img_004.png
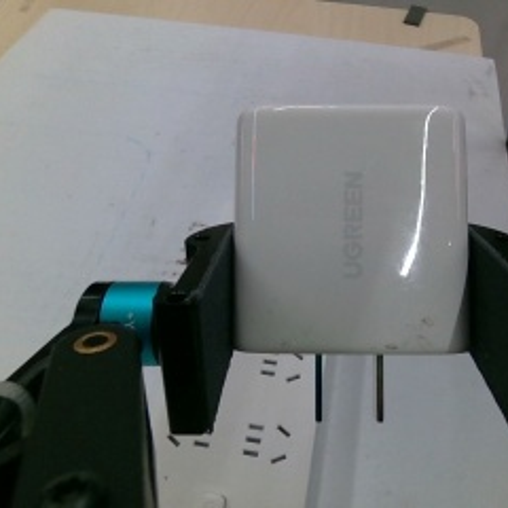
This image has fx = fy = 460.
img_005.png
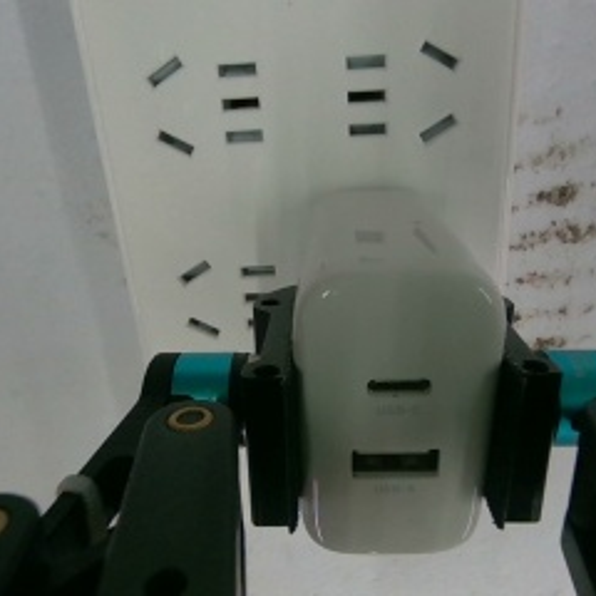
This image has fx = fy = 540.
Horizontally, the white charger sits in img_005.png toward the right.
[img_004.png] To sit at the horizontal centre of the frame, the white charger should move left.
